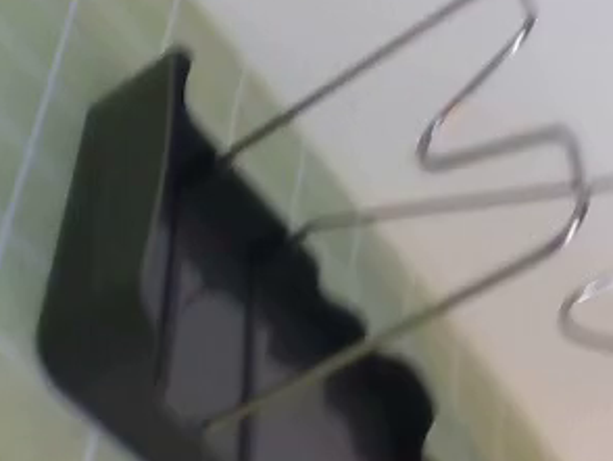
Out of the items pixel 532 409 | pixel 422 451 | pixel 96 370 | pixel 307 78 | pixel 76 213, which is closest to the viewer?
pixel 96 370

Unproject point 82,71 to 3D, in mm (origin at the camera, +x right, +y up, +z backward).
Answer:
(-82, 58, -460)

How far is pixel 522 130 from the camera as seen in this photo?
2.022 feet

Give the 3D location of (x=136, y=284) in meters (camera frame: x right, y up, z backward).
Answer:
(-0.048, -0.015, -0.356)

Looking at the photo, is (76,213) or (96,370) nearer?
(96,370)

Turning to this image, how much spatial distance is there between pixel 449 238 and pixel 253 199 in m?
0.193

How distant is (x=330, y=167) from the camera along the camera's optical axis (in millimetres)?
641

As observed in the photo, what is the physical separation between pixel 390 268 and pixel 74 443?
1.052 feet

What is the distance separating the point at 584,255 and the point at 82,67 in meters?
0.319

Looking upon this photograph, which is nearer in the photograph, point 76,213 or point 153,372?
point 153,372

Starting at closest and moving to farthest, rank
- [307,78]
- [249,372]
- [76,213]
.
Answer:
[76,213]
[249,372]
[307,78]

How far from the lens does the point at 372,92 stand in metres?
0.616

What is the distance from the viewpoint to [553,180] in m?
0.643

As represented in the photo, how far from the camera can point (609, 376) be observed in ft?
2.358

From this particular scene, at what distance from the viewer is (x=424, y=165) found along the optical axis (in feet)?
2.085

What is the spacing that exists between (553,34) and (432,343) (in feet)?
0.582

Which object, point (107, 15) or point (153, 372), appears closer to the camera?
point (153, 372)

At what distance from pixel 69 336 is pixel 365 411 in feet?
0.685

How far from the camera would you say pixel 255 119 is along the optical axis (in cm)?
58.3

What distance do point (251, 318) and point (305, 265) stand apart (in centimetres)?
3.7

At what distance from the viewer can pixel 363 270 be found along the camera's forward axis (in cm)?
61.9

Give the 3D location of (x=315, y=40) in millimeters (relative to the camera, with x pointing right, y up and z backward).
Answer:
(4, 91, -596)

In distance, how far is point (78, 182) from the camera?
0.415 metres
